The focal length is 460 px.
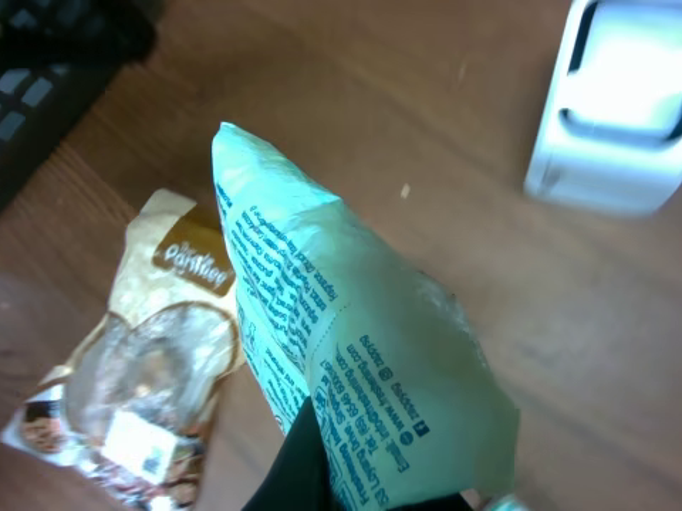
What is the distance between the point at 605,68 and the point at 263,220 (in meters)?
0.25

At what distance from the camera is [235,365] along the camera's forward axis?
0.36 meters

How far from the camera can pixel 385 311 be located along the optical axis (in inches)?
3.15

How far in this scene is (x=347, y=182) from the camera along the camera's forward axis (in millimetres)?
371

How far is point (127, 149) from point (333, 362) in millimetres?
421

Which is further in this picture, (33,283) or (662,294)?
(33,283)

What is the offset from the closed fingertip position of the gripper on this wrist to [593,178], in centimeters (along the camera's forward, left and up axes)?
(18.4, -15.3, 8.3)

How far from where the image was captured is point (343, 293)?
85mm

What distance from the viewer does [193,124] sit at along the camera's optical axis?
1.382 ft

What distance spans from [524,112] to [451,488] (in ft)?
1.11

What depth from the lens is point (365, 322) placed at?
79 mm

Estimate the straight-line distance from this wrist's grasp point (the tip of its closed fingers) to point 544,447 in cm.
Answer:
25.8

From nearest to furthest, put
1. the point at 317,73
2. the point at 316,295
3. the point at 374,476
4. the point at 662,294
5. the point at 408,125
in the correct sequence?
the point at 374,476
the point at 316,295
the point at 662,294
the point at 408,125
the point at 317,73

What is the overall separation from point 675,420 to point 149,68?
514mm

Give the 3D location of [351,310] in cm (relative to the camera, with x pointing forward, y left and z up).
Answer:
(8.2, -0.2, -1.0)

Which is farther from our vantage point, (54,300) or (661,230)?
(54,300)

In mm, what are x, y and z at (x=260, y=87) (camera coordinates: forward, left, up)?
(411, 70, 149)

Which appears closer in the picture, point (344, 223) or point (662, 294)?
point (344, 223)

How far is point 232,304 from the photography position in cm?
35.8

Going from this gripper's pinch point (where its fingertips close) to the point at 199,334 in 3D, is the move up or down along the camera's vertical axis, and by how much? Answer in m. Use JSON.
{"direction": "down", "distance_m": 0.025}

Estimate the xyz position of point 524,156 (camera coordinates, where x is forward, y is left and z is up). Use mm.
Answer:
(337, -139, 74)

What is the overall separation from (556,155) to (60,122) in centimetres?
43.1

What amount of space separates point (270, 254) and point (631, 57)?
264 millimetres

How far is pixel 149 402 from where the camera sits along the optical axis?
0.34 m

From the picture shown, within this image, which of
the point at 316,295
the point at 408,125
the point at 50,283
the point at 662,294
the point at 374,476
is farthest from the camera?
the point at 50,283

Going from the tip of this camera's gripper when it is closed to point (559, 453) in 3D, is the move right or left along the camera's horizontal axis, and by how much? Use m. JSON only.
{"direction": "right", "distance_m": 0.138}

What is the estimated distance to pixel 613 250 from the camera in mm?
308
